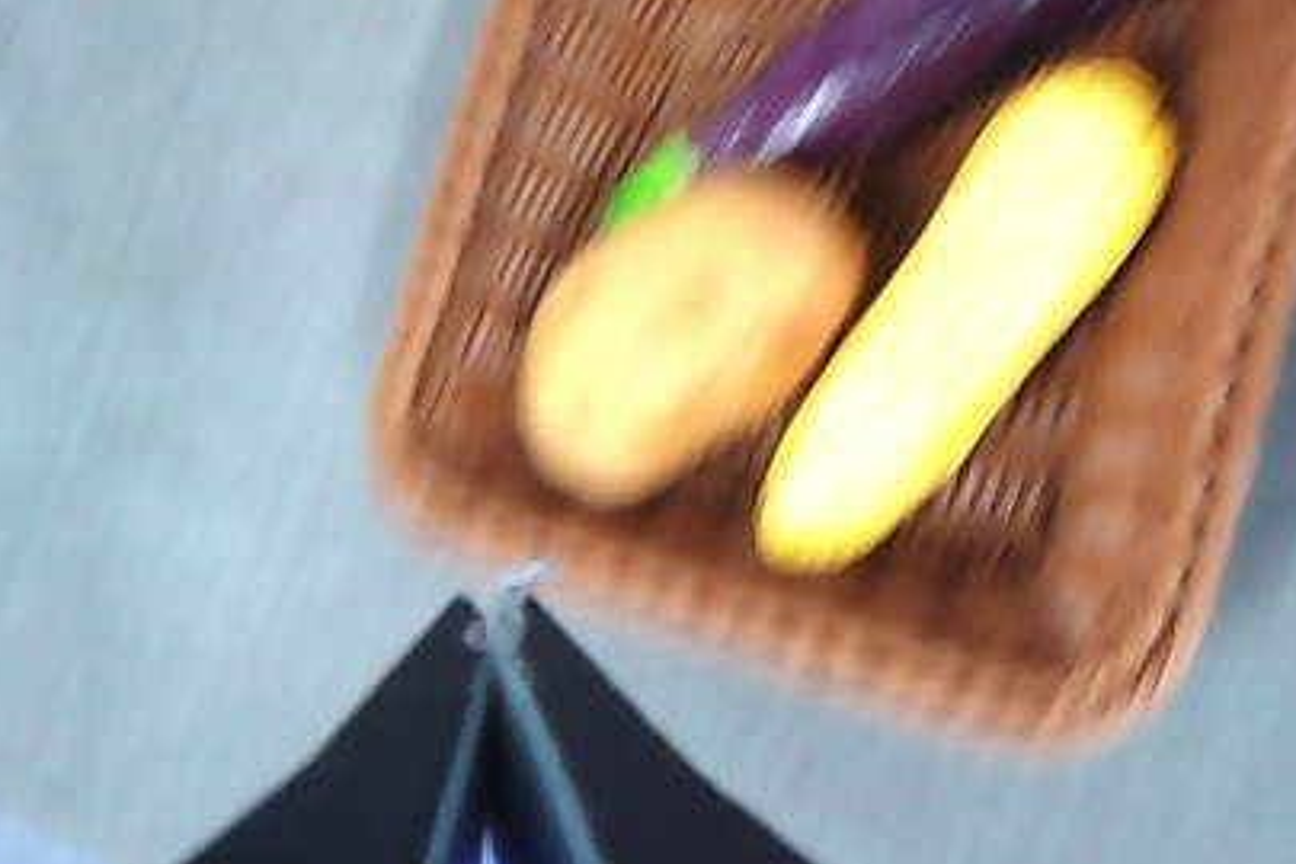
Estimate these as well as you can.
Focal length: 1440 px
- Confirm or deny: the tan potato near x=689, y=321 is wider than 10 cm. True or false?
- False
- From the yellow corn cob near x=1057, y=190, how far is the green cap near x=667, y=168 (centimeters)?
- Roughly 10 cm in a straight line.
- What's the overall length of the tan potato near x=689, y=321 (centimeters)?
- That's around 10 cm.
- Which is nearer to the camera, would you say: the green cap near x=667, y=168 or the yellow corn cob near x=1057, y=190?
- the yellow corn cob
